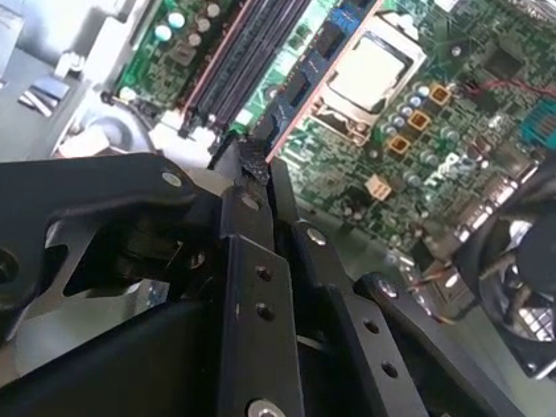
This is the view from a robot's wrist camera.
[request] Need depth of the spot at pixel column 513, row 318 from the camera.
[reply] The depth is 267 millimeters.
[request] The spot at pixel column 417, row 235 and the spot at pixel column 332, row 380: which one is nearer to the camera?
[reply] Closer: the spot at pixel column 332, row 380
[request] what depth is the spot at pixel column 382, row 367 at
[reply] Looks like 84 millimeters.
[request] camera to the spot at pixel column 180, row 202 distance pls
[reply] I'd say 107 millimeters.
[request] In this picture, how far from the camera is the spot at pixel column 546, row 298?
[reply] It's about 258 millimeters away.
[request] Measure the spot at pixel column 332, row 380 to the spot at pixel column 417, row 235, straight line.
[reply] It comes to 291 millimeters.
